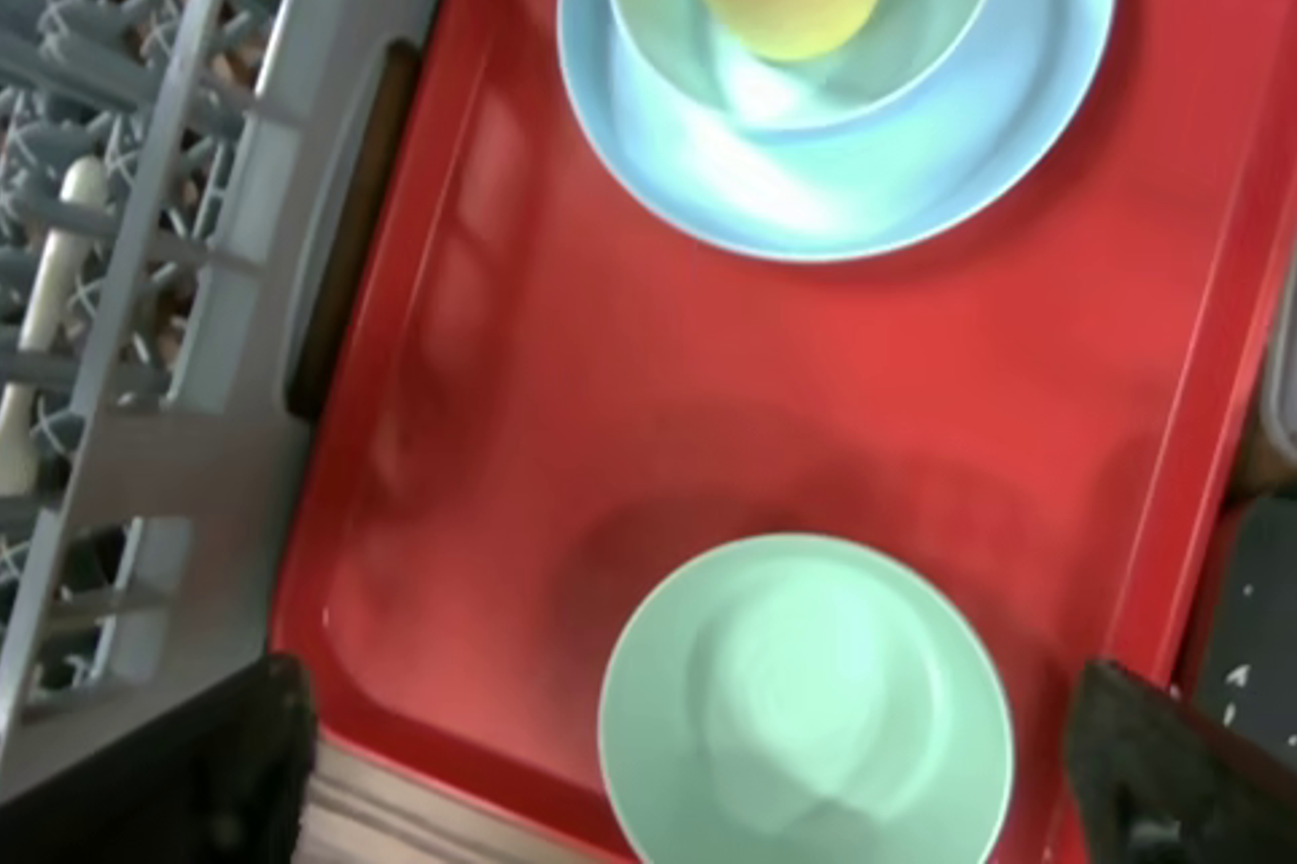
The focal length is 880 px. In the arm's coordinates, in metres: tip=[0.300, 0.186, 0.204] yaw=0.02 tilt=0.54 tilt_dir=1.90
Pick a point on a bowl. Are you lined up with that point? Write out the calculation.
Bowl: at (808, 728)
Spot straight below the gripper: (796, 537)
Offset right in the image ≈ 0.003 m
Offset up in the image ≈ -0.065 m
Image right, in the arm's axes = (cos(yaw), sin(yaw)) = (cos(0.02), sin(0.02)) = (1.000, 0.020)
Image up, in the arm's axes = (-sin(yaw), cos(yaw)) = (-0.020, 1.000)
Move = offset right × image right + offset up × image up = 0.003 × (1.000, 0.020) + (-0.065) × (-0.020, 1.000) = (0.004, -0.065) m
New position = tip + move = (0.300, 0.186) + (0.004, -0.065) = (0.304, 0.121) m
Length of the move = √(0.004² + (-0.065)²) = 0.065 m
Lined up (within 0.02 m)? 0.065 ≥ 0.02, so no
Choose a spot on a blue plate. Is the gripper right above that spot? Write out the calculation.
Blue plate: at (832, 195)
Spot straight below the gripper: (796, 537)
Offset right in the image ≈ 0.012 m
Offset up in the image ≈ 0.116 m
Image right, in the arm's axes = (cos(yaw), sin(yaw)) = (cos(0.02), sin(0.02)) = (1.000, 0.020)
Image up, in the arm's axes = (-sin(yaw), cos(yaw)) = (-0.020, 1.000)
Move = offset right × image right + offset up × image up = 0.012 × (1.000, 0.020) + 0.116 × (-0.020, 1.000) = (0.010, 0.116) m
New position = tip + move = (0.300, 0.186) + (0.010, 0.116) = (0.310, 0.302) m
Length of the move = √(0.010² + 0.116²) = 0.116 m
Lined up (within 0.02 m)? 0.116 ≥ 0.02, so no
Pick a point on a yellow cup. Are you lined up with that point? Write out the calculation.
Yellow cup: at (784, 6)
Spot straight below the gripper: (796, 537)
Offset right in the image ≈ -0.001 m
Offset up in the image ≈ 0.159 m
Image right, in the arm's axes = (cos(yaw), sin(yaw)) = (cos(0.02), sin(0.02)) = (1.000, 0.020)
Image up, in the arm's axes = (-sin(yaw), cos(yaw)) = (-0.020, 1.000)
Move = offset right × image right + offset up × image up = -0.001 × (1.000, 0.020) + 0.159 × (-0.020, 1.000) = (-0.004, 0.159) m
New position = tip + move = (0.300, 0.186) + (-0.004, 0.159) = (0.296, 0.345) m
Length of the move = √((-0.004)² + 0.159²) = 0.159 m
Lined up (within 0.02 m)? 0.159 ≥ 0.02, so no
